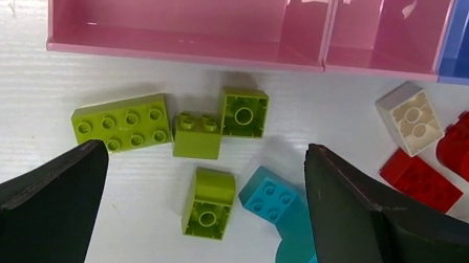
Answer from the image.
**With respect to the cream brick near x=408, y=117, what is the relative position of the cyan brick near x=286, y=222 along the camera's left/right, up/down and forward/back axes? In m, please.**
Left 0.09 m, down 0.08 m, back 0.00 m.

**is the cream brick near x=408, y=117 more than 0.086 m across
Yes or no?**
No.

